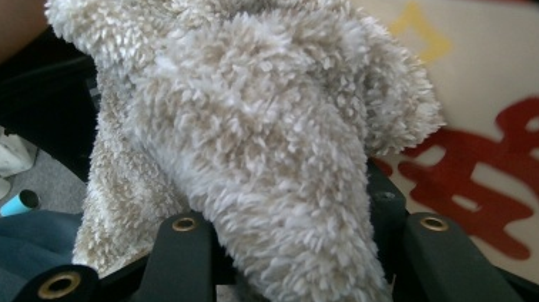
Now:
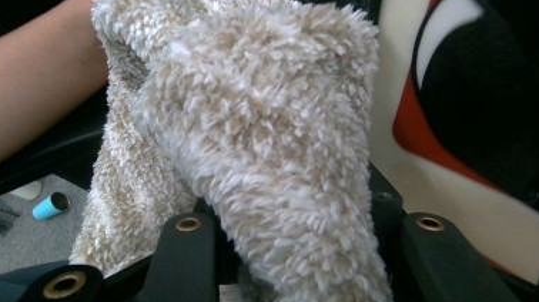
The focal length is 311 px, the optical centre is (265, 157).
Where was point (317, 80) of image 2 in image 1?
moved
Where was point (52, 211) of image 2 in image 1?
[21, 209]
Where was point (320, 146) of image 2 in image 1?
moved
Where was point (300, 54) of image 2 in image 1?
moved
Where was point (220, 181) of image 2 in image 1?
moved
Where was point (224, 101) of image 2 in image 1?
moved
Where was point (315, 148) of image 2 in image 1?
moved
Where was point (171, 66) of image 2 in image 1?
moved
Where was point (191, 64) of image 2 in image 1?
moved
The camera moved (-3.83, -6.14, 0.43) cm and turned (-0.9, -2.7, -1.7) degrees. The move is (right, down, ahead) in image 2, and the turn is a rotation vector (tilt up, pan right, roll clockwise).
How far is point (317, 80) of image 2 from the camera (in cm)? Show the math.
In image 1: it moved, so can't triangulate
Depth: about 7.6 cm
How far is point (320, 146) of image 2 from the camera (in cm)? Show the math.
In image 1: it moved, so can't triangulate
Depth: about 7.1 cm
